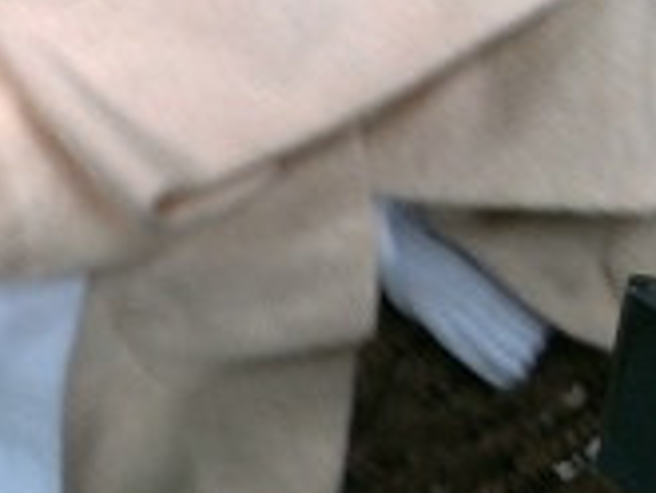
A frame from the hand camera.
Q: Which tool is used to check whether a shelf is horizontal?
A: A spirit level
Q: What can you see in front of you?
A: I can see folded peach and beige fabric, some pale bluish-white material, a dark brown surface and a dark object at the right edge.
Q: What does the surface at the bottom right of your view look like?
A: Dark brown and rough, with pale flecks
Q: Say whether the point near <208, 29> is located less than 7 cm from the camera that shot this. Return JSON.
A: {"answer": false}
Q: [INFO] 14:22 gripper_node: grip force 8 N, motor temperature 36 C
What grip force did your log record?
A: The log recorded a grip force of 8 N.
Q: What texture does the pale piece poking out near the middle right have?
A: Lengthwise ridges or folds
